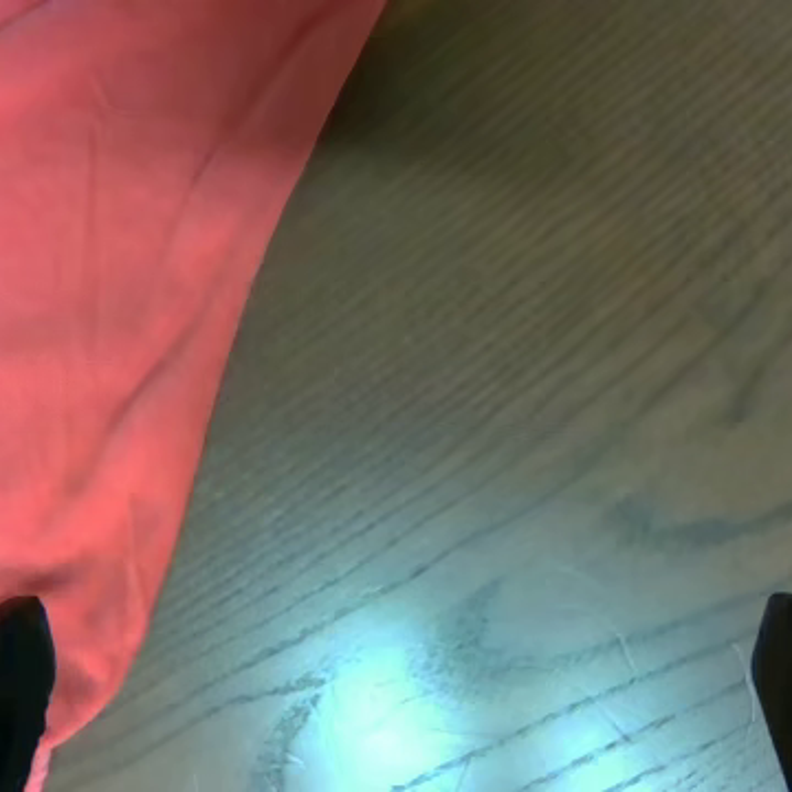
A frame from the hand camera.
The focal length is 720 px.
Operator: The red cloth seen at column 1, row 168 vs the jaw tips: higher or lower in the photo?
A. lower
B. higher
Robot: B
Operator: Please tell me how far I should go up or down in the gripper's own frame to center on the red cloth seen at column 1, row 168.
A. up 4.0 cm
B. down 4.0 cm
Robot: A
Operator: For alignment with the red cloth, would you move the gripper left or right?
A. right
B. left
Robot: B
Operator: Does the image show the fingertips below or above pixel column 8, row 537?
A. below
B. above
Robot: A
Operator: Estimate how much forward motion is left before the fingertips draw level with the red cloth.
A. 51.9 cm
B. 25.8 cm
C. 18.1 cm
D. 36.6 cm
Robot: C
